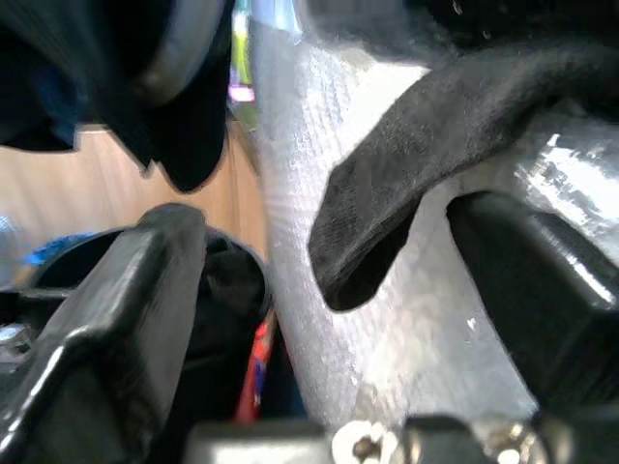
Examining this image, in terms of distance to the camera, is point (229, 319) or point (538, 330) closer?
point (538, 330)

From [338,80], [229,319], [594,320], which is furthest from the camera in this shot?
[229,319]

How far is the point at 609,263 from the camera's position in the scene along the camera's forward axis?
6.4 centimetres

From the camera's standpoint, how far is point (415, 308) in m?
0.15

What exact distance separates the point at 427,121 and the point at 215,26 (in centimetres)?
30.7

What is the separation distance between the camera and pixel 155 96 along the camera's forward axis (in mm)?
397

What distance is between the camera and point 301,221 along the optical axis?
0.24 m

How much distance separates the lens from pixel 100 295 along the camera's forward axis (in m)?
0.06

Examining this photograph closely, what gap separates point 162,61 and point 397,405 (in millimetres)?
373

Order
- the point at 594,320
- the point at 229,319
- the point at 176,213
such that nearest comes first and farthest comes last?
the point at 594,320
the point at 176,213
the point at 229,319

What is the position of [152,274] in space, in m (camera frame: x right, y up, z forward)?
(-0.027, -0.008, 0.066)

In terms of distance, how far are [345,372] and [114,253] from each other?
0.16m

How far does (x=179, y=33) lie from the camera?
14.38 inches

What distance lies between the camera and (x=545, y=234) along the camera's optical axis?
71 millimetres

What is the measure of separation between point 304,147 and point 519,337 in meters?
0.18

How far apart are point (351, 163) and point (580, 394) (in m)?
0.08

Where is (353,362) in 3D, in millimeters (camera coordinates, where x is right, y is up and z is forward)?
(23, -71, 203)

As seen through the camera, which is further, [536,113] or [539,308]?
[536,113]

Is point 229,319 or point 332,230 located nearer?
point 332,230

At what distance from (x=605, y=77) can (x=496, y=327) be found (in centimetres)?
6.3

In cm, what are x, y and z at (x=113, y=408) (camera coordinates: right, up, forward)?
(-2.9, -2.7, 5.8)

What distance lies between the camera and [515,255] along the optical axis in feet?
0.24

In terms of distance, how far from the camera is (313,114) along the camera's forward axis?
216 millimetres
